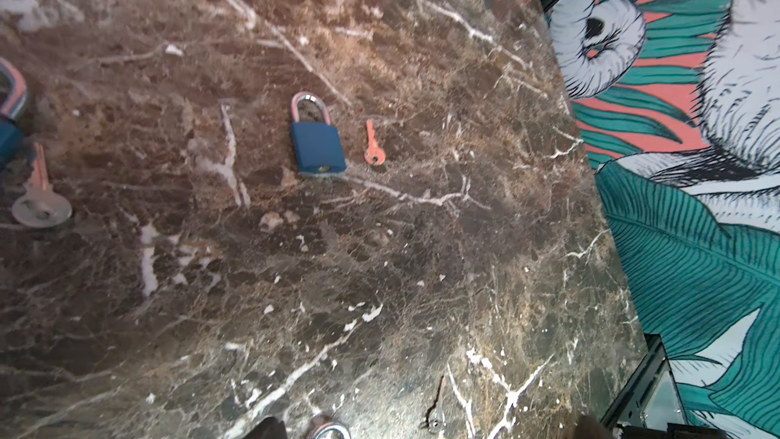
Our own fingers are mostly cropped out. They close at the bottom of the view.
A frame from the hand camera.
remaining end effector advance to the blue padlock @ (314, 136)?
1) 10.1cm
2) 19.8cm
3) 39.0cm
2
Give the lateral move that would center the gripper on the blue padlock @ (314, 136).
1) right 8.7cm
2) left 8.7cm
2
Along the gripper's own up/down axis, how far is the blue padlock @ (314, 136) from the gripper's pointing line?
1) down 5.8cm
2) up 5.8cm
2
